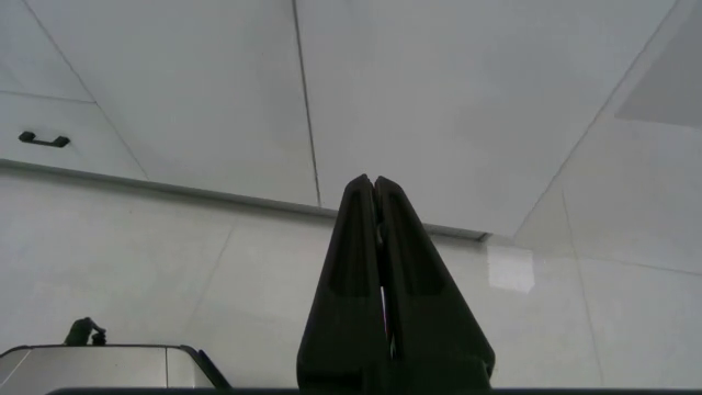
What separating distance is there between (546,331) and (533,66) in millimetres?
523

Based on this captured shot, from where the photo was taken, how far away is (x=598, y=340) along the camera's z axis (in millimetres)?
672

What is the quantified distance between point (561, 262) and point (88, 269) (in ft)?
3.42

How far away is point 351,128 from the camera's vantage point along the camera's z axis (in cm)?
55.4

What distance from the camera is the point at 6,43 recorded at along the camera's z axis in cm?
53.9

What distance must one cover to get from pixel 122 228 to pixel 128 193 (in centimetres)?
10.7

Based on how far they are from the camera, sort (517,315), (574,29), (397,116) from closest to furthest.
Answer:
(574,29)
(397,116)
(517,315)

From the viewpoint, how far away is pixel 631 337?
26.54 inches

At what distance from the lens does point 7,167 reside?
958 millimetres

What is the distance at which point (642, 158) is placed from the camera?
0.94m

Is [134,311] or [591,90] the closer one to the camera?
[591,90]

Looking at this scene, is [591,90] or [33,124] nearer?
[591,90]

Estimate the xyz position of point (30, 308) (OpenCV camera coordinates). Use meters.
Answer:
(-0.662, 0.229, 0.729)

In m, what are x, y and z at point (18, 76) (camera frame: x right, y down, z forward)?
(-0.564, -0.210, 0.597)

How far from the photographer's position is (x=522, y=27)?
0.38 metres

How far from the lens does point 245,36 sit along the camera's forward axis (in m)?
0.46

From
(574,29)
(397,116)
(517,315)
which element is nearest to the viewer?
(574,29)

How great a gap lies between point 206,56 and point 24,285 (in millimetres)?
684

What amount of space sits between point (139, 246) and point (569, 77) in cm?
87.8

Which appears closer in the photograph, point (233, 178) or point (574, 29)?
point (574, 29)

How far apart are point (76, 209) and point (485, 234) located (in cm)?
99.1

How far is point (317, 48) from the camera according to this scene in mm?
450

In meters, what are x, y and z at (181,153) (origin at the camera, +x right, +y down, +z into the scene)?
(-0.331, -0.091, 0.698)
